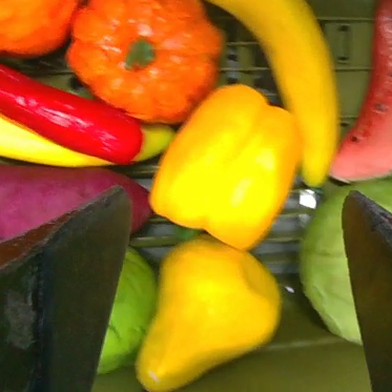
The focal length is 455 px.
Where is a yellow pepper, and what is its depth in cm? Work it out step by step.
Position in the image: (229, 165)
Endpoints: (197, 228), (267, 99)
Size in pixels = sqrt((267 - 197)^2 + (228 - 99)^2) = 147 px
True size: about 7.6 cm
Depth = focal length * true size / size in pixels = 455 * 7.6 / 147 = 23.5 cm
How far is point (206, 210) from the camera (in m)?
0.226
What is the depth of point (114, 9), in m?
0.225
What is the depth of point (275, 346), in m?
0.276
